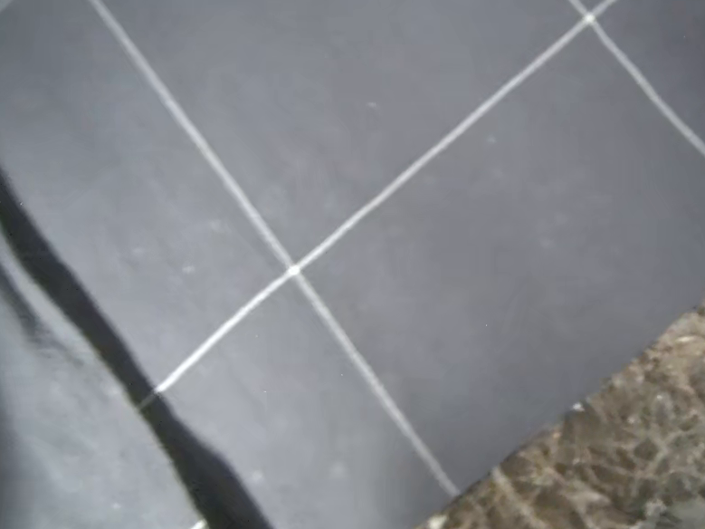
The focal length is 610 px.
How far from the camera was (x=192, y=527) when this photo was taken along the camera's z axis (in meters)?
0.141

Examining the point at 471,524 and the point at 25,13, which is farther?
the point at 25,13

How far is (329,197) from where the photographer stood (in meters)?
0.142

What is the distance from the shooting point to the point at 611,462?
133mm

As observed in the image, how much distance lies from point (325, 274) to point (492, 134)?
0.049 meters

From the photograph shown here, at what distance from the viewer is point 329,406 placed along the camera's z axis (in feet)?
0.464

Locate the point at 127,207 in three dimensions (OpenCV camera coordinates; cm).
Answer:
(-5.4, -1.2, 14.9)

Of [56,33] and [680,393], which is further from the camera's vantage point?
[56,33]

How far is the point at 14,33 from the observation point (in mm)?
158

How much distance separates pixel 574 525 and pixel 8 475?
0.130m

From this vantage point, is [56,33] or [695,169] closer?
[695,169]

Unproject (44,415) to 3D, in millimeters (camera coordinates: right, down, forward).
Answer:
(-72, 33, 144)

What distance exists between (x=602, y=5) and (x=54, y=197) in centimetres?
13.5

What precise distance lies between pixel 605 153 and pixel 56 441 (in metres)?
0.140

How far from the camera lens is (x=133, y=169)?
14.9cm

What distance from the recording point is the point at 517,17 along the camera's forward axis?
138 mm

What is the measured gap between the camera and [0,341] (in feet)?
0.479

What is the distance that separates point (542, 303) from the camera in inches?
5.36

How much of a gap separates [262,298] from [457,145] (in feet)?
0.183

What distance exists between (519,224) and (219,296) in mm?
71

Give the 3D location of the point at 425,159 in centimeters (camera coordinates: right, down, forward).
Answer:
(1.7, -2.2, 14.0)
